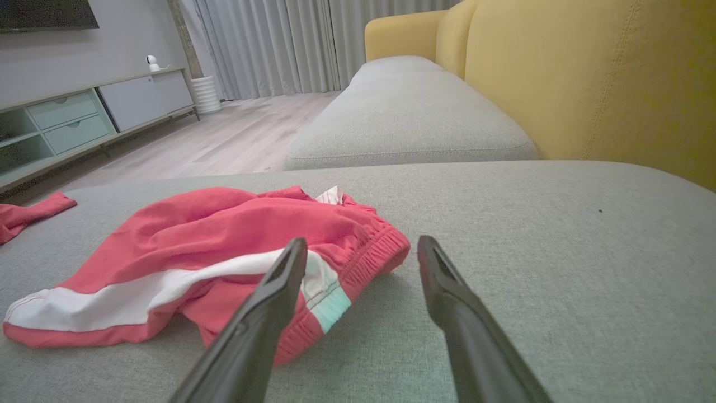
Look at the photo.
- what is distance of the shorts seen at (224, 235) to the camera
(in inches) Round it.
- 7 inches
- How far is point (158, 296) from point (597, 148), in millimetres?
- 645 millimetres
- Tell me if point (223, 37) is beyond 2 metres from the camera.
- Yes
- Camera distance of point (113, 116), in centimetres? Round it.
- 189 centimetres
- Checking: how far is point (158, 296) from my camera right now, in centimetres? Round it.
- 16 centimetres
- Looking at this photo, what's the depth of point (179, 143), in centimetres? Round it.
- 210 centimetres
